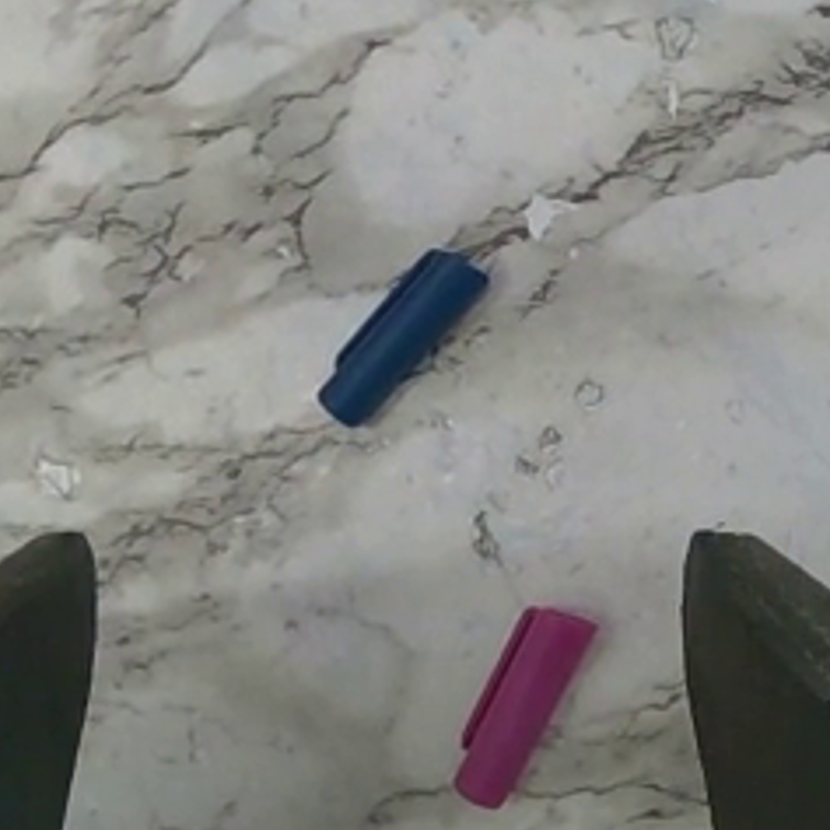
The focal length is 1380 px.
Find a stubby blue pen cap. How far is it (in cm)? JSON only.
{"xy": [439, 288], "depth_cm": 27.1}
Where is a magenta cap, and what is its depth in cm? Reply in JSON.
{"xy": [551, 646], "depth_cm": 26.3}
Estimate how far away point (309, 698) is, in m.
0.287
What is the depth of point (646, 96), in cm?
27.3
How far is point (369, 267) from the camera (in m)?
0.288
